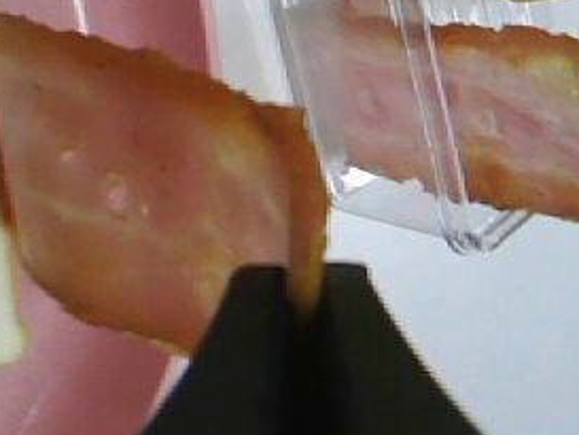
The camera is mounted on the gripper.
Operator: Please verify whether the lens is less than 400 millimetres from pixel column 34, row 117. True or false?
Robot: true
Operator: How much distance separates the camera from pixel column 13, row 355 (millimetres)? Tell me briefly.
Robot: Measured from the camera, pixel column 13, row 355 is 200 millimetres away.
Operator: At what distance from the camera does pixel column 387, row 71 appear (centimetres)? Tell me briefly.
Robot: The distance between the lens and pixel column 387, row 71 is 25.4 centimetres.
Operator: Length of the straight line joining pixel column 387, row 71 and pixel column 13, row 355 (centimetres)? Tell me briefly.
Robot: The Euclidean distance from pixel column 387, row 71 to pixel column 13, row 355 measures 11.0 centimetres.
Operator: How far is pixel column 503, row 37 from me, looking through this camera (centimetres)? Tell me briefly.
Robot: Measured from the camera, pixel column 503, row 37 is 22.4 centimetres away.
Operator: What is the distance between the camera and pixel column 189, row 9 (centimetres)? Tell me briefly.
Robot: From where the picture was taken, pixel column 189, row 9 is about 21.1 centimetres away.
